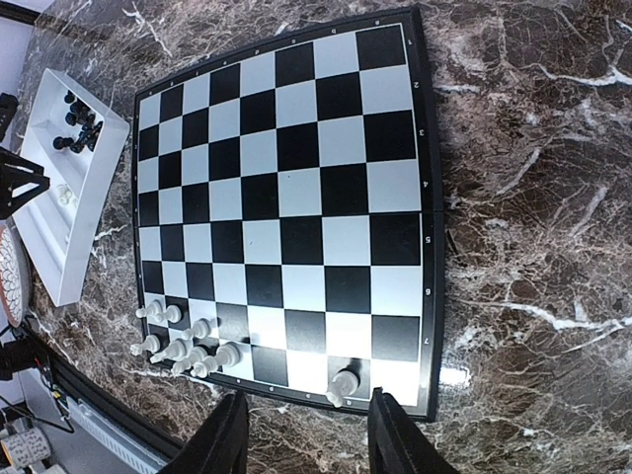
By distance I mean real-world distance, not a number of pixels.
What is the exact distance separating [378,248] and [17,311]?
644mm

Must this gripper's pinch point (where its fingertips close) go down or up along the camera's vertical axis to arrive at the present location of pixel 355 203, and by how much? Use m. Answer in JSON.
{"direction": "up", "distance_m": 0.073}

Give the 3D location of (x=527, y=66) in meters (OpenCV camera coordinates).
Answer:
(0.146, -0.113, 0.171)

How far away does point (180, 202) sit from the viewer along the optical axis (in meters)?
0.274

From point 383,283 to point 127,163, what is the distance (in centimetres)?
29.5

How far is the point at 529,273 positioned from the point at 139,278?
1.083 ft

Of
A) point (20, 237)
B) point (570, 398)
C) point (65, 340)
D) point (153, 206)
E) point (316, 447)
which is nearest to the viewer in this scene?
point (570, 398)

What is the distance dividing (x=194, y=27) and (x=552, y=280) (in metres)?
0.377

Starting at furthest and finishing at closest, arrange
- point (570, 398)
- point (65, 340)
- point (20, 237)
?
point (20, 237) → point (65, 340) → point (570, 398)

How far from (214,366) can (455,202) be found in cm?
20.5

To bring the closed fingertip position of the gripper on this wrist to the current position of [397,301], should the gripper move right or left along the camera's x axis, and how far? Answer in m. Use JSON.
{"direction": "right", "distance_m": 0.056}

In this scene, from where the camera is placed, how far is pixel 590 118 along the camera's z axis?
0.512 feet

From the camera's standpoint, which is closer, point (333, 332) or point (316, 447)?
point (333, 332)

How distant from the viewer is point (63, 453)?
1.749 ft

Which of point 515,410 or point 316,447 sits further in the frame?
point 316,447

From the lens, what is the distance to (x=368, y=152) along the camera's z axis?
0.674ft

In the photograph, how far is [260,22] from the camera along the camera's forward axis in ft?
0.825

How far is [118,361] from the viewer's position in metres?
0.365

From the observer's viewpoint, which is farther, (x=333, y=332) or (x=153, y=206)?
(x=153, y=206)

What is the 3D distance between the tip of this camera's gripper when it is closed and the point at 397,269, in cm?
12.6

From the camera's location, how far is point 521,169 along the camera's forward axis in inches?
7.10

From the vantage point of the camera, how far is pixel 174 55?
11.65 inches

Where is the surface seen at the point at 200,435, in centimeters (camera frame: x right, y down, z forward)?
(-2.5, 4.7, 6.9)

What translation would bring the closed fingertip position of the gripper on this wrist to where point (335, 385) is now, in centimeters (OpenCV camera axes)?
(1.8, 4.2, 10.8)

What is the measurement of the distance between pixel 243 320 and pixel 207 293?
1.54 inches

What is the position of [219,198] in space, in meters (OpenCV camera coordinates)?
(-0.067, -0.030, 0.255)

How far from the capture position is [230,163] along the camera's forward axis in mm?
249
